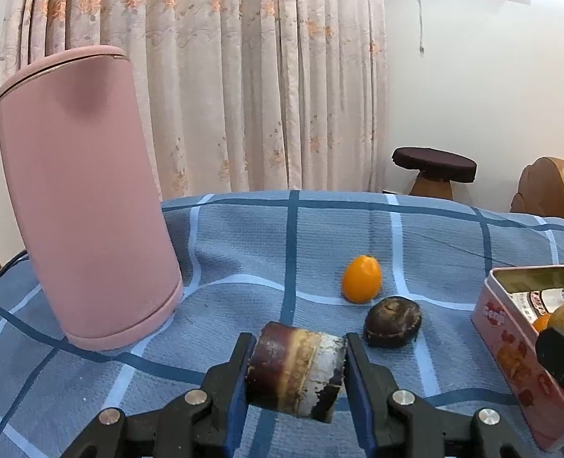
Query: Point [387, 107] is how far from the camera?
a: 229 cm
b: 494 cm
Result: a: 229 cm
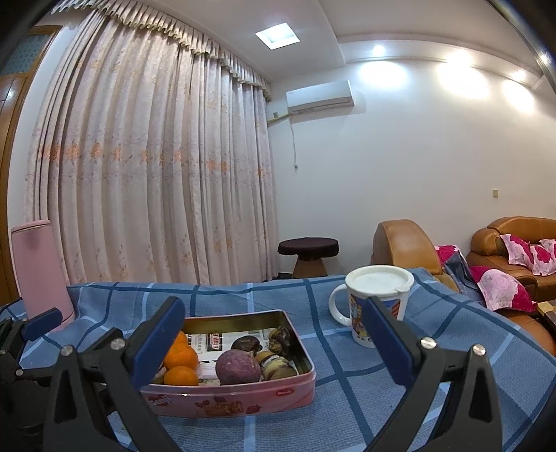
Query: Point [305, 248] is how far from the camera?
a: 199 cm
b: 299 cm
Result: a: 199 cm
